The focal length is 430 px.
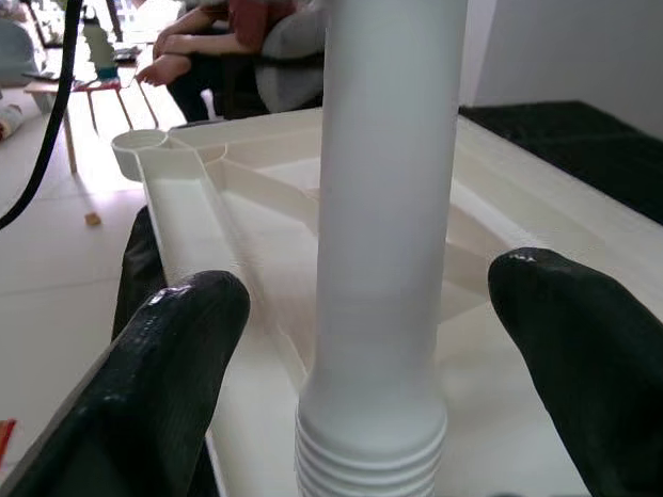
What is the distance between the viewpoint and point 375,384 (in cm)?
10.4

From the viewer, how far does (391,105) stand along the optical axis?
9.1 cm

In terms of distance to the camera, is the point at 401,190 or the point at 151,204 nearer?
the point at 401,190

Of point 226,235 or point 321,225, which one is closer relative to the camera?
point 321,225

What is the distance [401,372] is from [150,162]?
1.075 ft

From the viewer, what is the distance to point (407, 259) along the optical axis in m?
0.098

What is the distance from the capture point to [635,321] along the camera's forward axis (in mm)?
66

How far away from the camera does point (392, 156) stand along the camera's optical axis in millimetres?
93

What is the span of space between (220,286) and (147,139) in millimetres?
355

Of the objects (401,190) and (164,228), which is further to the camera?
(164,228)

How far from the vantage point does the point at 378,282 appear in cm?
9.8

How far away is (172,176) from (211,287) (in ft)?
1.014

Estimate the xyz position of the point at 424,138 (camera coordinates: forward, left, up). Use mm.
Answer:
(94, -20, 24)

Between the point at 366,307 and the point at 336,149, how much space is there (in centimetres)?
3.7

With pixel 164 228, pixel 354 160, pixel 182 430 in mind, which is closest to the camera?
pixel 182 430

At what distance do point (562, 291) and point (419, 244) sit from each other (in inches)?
1.24

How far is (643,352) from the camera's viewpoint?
0.062m

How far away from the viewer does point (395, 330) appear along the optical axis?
0.101 m

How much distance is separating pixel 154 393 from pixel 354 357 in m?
0.052

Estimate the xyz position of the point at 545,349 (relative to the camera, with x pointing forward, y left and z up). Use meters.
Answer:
(0.081, -0.040, -0.019)

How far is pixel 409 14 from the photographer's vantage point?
0.088 meters

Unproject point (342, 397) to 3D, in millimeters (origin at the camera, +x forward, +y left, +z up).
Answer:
(107, -3, -37)

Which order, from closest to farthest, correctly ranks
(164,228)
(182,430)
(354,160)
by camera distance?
(182,430) < (354,160) < (164,228)
